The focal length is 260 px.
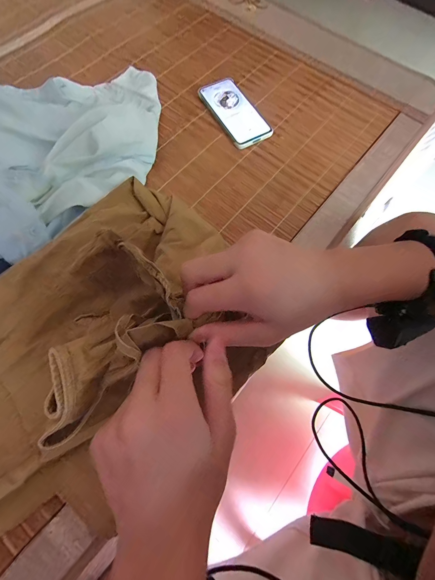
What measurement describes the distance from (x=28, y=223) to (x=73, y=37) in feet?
1.572

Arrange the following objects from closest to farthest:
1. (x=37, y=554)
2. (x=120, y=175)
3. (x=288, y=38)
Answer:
(x=37, y=554), (x=120, y=175), (x=288, y=38)

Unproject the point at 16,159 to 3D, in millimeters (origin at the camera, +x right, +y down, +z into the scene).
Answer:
(-314, -205, 404)

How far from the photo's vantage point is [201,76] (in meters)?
0.509

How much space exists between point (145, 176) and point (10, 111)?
25.5 centimetres

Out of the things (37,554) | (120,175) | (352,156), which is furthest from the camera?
(352,156)

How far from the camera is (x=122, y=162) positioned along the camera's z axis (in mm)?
395

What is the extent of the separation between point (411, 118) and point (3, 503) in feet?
2.710

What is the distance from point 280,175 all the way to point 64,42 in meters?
0.533

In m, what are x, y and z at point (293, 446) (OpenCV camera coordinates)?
(0.216, 0.444, 0.733)

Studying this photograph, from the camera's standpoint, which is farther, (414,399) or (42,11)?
(42,11)

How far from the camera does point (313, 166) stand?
450 mm

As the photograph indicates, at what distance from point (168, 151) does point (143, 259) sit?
0.334m

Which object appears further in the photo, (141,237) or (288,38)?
(288,38)

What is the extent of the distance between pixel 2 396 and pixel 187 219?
0.313 meters

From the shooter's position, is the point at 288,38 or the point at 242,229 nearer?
the point at 242,229

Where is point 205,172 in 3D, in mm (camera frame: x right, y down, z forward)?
(-21, -200, 439)

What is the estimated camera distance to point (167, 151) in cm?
45.4

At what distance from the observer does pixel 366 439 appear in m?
0.415

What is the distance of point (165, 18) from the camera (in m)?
0.587

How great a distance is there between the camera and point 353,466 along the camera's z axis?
0.447m

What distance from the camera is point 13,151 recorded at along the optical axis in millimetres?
409

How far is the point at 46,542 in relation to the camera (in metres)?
0.270
